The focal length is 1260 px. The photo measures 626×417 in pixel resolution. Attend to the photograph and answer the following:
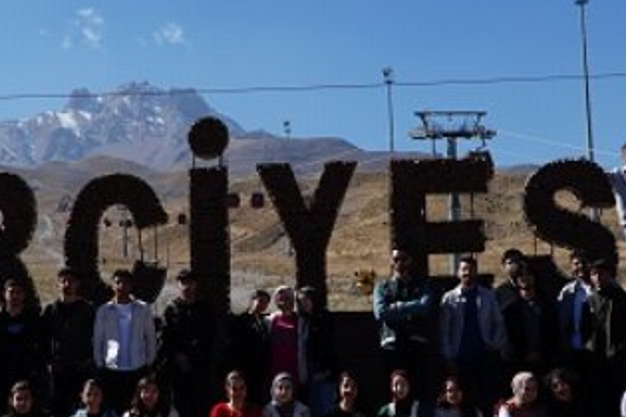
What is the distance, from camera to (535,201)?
1479cm

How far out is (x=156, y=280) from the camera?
13857 mm

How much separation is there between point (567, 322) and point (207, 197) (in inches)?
179

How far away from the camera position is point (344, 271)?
77.6 meters

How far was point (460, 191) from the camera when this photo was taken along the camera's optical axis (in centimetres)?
1447

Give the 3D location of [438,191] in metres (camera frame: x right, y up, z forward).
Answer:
(1.42, 0.19, 14.61)

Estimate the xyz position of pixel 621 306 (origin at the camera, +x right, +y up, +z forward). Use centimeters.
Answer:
(273, -88, 1152)

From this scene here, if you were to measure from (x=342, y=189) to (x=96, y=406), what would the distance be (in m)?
4.99

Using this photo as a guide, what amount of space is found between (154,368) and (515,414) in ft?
10.6

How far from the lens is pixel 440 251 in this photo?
14.5 metres

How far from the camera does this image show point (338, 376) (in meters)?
12.1

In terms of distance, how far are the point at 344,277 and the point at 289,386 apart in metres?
62.4

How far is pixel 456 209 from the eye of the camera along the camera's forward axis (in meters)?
16.4

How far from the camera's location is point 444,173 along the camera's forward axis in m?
14.7

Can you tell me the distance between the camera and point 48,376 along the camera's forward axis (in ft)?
38.8

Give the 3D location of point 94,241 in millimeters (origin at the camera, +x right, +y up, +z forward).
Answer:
(-2472, -372, 14152)
